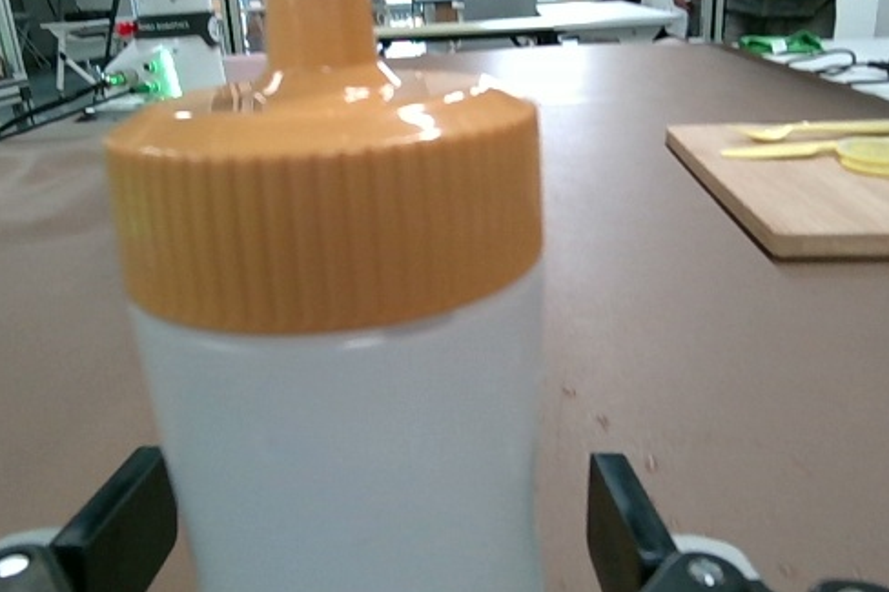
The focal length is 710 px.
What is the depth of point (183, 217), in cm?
7.0
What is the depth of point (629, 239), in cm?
47.6
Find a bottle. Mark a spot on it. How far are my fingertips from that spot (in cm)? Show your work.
Where the fingertips would meet: pixel (387, 465), depth ~ 16.4 cm
Bottle: pixel (330, 246), depth ~ 6.9 cm
Ahead = object depth - fingertip depth = 6.9 - 16.4 = -9.5 cm
Right of the fingertips ~ 0.1 cm
Down from the fingertips ~ -5.6 cm
Distance = sqrt(ahead**2 + right**2 + down**2) = sqrt((-9.5)**2 + 0.1**2 + (-5.6)**2) = 11.0 cm
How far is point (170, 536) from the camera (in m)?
0.148
